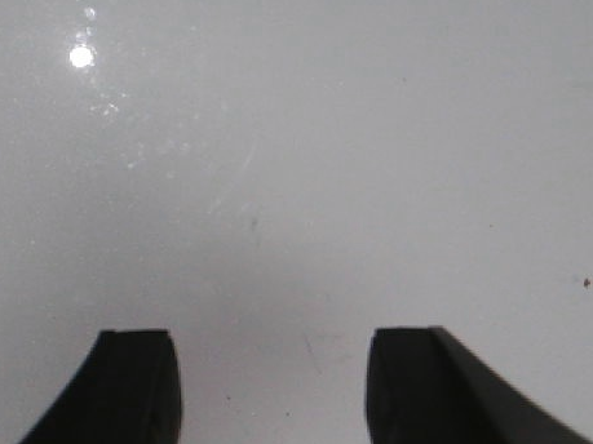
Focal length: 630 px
### Could you check which is nearer to the camera, the spot at pixel [87, 312] or the spot at pixel [509, 391]?
the spot at pixel [509, 391]

### Can you estimate how far the spot at pixel [233, 165] is from the spot at pixel [509, 391]? Report lengths in millimeters.
about 216 millimeters

### What's the as-the-crow-flies distance from the spot at pixel [319, 325] to the spot at pixel [93, 232]? Report lengths in millimeters.
about 107 millimeters

### How far into the scene is the spot at pixel [233, 165], counting from the camera? Report lengths in millimeters.
about 293 millimeters

### What depth does the camera see the spot at pixel [319, 325] at? Report lengths in millimeters.
about 276 millimeters

### Estimate depth: the spot at pixel [93, 232]. Report lengths in millimeters.
about 276 millimeters

### The spot at pixel [467, 100] — depth? Report lengths in millimeters.
about 317 millimeters

